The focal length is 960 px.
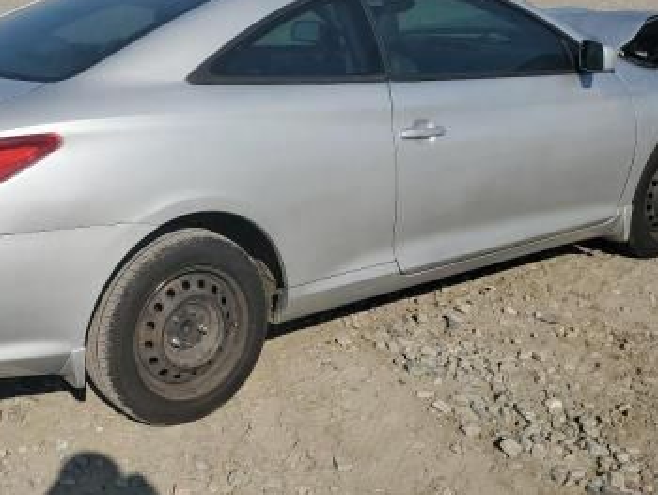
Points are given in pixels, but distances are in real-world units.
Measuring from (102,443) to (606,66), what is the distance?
2820mm

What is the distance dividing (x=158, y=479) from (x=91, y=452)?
28 centimetres

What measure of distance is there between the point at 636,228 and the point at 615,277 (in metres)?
0.28

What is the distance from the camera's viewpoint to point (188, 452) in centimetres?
331

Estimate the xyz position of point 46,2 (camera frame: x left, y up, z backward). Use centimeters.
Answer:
(129, 112, -424)

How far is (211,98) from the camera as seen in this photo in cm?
331

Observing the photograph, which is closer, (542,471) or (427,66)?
(542,471)

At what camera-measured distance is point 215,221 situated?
338cm

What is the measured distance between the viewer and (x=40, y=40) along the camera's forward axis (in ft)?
12.0

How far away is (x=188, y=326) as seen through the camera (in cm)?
340

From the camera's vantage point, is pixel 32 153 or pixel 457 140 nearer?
pixel 32 153

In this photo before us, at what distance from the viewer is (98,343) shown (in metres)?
3.18

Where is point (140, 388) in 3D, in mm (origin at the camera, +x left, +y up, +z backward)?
(647, -482, -3287)

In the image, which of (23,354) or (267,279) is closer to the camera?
(23,354)

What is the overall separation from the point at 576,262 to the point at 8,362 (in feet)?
10.5

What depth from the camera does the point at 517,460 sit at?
11.1 feet

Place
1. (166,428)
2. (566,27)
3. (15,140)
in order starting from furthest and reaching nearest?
(566,27) → (166,428) → (15,140)

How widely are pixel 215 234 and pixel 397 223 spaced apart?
0.84 metres

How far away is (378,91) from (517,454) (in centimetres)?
142

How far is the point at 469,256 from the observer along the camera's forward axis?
4.21 meters

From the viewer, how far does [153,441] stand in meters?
3.36

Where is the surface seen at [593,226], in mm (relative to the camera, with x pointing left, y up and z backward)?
(-1260, 107, -4794)

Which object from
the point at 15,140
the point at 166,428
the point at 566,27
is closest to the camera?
the point at 15,140
